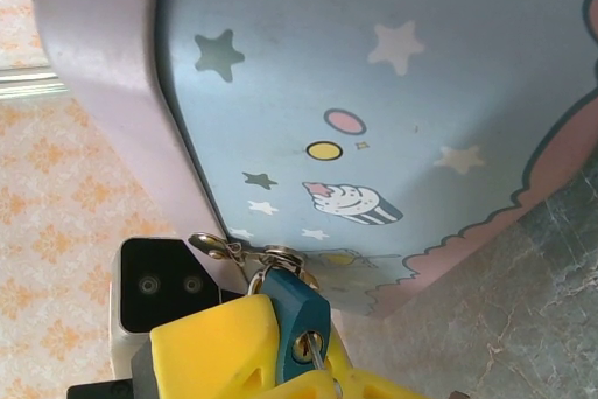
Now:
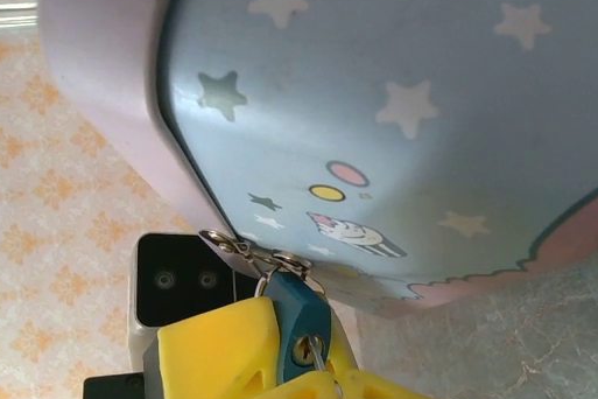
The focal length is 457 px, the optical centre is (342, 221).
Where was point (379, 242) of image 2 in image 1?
moved
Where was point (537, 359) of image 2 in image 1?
[499, 336]
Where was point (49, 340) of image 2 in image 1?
[37, 397]
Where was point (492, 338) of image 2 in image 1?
[461, 331]
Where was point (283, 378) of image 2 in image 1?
moved
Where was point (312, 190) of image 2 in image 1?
moved
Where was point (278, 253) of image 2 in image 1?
moved
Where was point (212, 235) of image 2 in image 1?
moved
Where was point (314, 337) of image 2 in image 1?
moved
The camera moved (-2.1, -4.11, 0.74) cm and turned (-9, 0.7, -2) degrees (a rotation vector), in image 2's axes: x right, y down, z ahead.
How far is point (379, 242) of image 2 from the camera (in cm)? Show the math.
In image 1: it moved, so can't triangulate
Depth by eye ~ 9.0 cm
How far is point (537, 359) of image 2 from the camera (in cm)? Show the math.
In image 1: (499, 336)
Lens distortion: small
Without the rotation = (499, 336) rotated by (9, -0.7, 2) degrees = (486, 267)
Shift in y = 267 - 359 = -92 px
Pixels from centre = 267 - 221 = 46 px
Depth = (focal length * move down - pixels from centre * move ahead) / shift = (457 * (-4.11) - 46 * 0.74) / (-92) = (-1878.27 - 34.04) / (-92) = -1912.31 / (-92) = 20.8 cm
